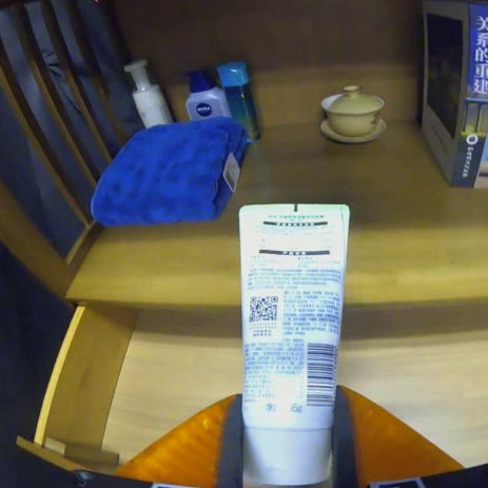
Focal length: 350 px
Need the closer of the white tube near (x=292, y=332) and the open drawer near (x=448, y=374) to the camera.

The white tube

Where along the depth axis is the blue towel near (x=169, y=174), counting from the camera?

35.4 cm

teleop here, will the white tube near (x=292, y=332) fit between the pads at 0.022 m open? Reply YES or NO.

NO

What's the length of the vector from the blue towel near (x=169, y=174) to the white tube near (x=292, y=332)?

30.4 cm

